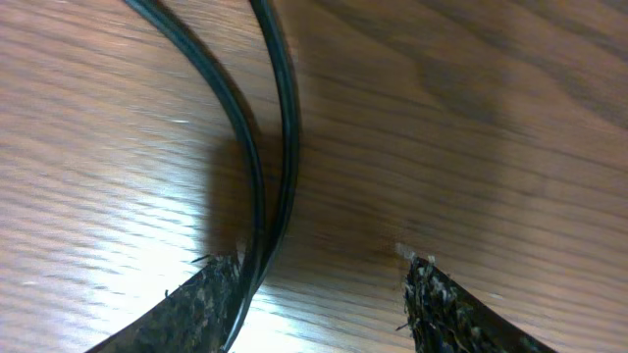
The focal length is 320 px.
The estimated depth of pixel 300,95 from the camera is 9.2 cm.
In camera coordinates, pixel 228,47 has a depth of 8.9 cm.
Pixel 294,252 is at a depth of 9.9 cm.
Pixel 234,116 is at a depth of 9.0 cm.
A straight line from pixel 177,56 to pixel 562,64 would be 11.5 cm long.
